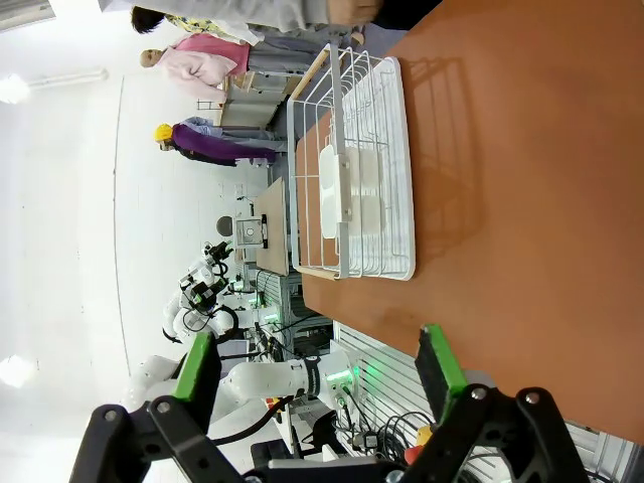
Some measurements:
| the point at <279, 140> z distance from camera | 179.6 inches |
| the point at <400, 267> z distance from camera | 25.6 inches |
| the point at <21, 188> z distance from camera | 168.5 inches |
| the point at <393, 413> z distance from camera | 35.2 inches |
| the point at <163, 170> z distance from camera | 209.2 inches |
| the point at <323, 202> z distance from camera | 25.3 inches |
